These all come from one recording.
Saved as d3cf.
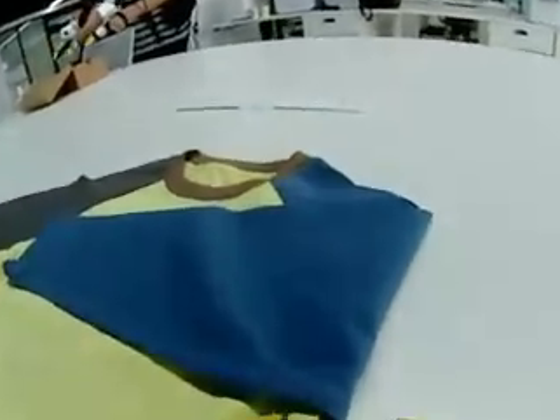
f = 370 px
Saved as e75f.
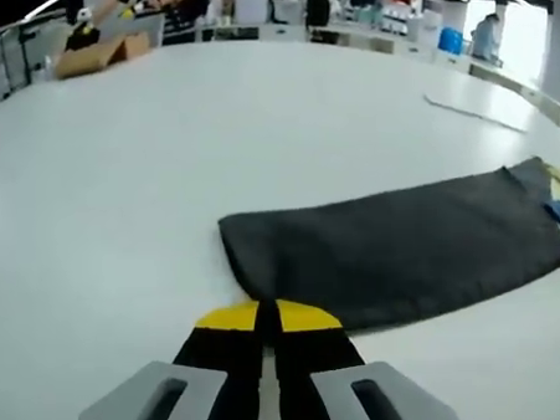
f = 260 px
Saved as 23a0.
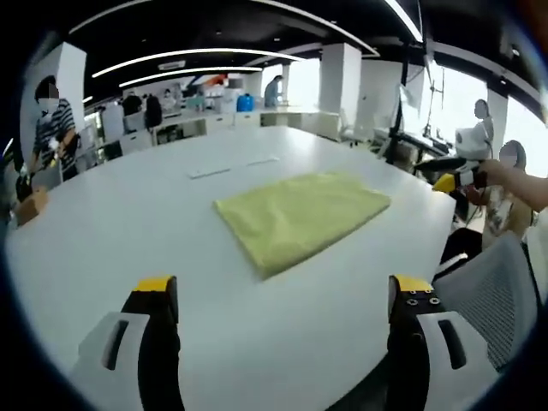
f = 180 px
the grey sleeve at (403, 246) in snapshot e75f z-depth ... 15.6 cm.
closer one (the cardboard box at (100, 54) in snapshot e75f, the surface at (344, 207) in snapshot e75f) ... The surface at (344, 207) in snapshot e75f.
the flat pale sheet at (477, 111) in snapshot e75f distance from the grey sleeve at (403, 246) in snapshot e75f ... 47.3 cm.
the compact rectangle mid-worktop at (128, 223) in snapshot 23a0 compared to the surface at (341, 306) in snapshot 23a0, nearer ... The surface at (341, 306) in snapshot 23a0.
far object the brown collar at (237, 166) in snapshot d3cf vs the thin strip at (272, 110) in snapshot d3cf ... The thin strip.
